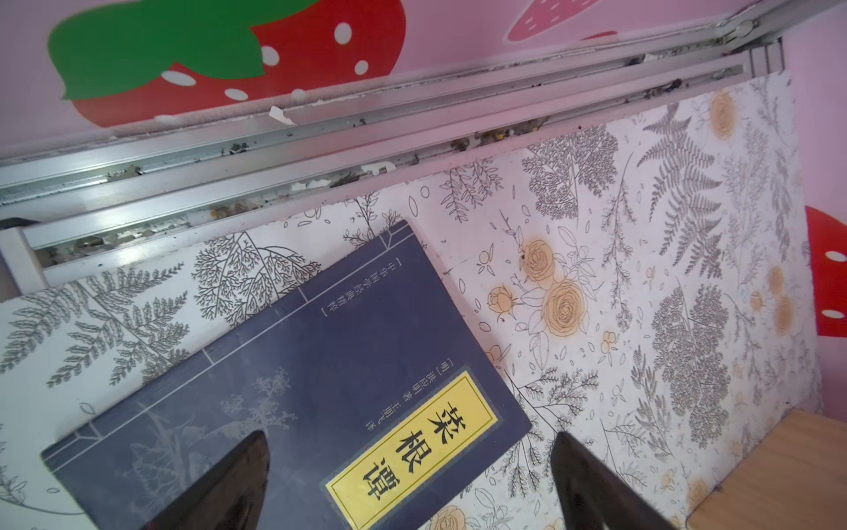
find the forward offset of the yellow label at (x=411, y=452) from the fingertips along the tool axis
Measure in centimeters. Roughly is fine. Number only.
4
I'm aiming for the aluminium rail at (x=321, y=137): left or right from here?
left
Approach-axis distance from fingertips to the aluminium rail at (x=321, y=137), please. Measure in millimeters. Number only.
151
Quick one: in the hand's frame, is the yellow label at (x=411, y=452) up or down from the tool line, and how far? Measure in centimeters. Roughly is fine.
6 down
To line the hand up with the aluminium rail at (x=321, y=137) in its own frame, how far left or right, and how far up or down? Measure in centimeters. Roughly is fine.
6 to the left; 8 up
